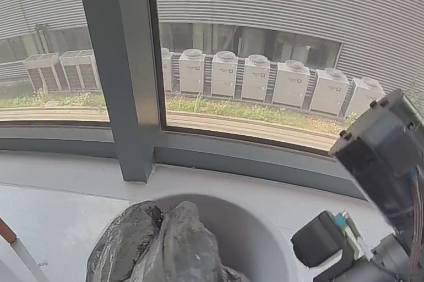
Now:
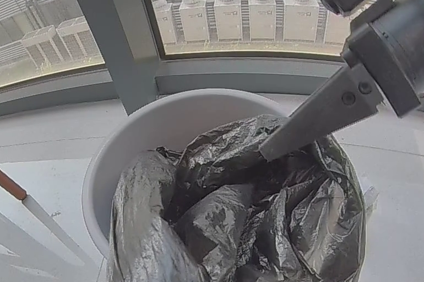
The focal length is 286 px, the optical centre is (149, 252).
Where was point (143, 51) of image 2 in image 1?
[147, 116]
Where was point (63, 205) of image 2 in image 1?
[50, 256]
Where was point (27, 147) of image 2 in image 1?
[21, 189]
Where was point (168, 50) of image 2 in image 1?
[169, 119]
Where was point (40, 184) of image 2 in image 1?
[30, 230]
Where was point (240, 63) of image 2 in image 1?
[233, 145]
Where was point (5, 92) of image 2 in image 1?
[7, 127]
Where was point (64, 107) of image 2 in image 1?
[62, 155]
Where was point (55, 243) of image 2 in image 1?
out of view
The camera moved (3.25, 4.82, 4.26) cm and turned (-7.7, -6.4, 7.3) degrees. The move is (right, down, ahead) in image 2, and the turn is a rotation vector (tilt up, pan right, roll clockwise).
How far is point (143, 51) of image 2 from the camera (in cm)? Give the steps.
Same point in image 1: (147, 116)
Lens distortion: too large to triangulate
Depth ≈ 52.7 cm
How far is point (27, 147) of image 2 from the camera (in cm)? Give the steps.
Same point in image 1: (21, 189)
Lens distortion: too large to triangulate
Depth ≈ 71.0 cm
